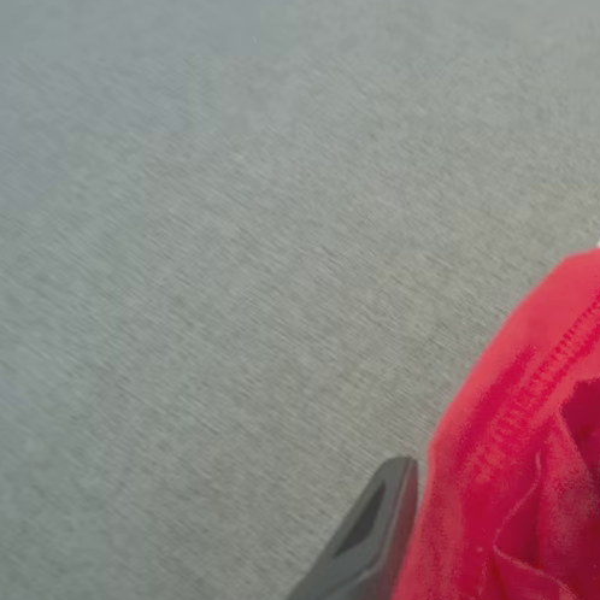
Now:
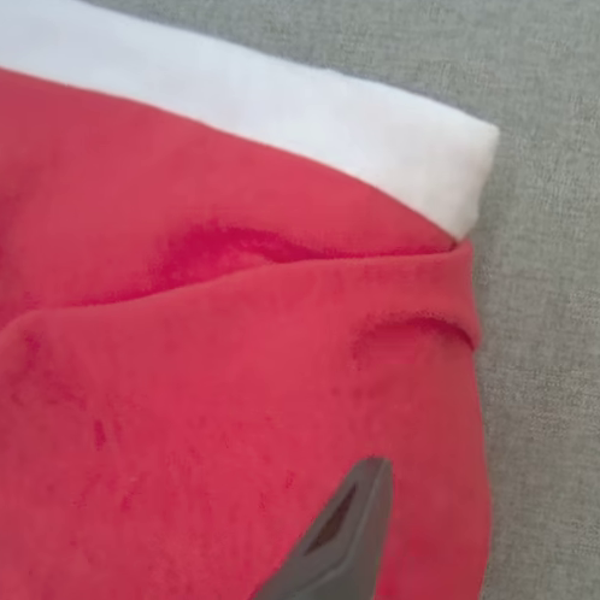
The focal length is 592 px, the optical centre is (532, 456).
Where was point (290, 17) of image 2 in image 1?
out of view
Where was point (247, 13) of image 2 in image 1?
out of view
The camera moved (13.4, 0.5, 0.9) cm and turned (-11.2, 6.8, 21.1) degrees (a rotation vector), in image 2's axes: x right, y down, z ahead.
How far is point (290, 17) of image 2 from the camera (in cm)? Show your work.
In image 1: out of view, so can't triangulate
Estimated depth: about 19.4 cm
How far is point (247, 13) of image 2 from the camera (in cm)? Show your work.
In image 1: out of view, so can't triangulate
Estimated depth: about 19.4 cm
